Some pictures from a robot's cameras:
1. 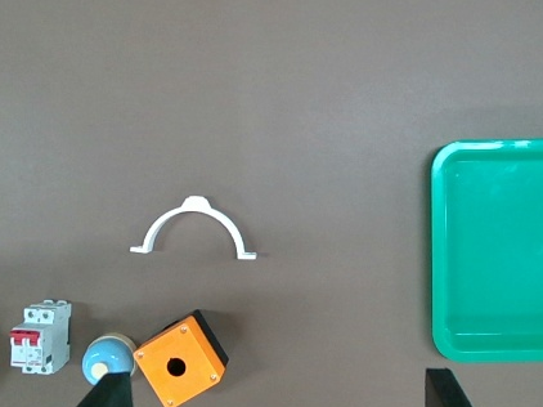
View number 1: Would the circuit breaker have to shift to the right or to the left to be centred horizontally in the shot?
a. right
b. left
a
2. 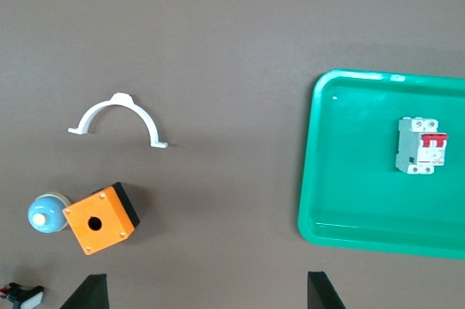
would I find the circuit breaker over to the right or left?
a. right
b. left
a
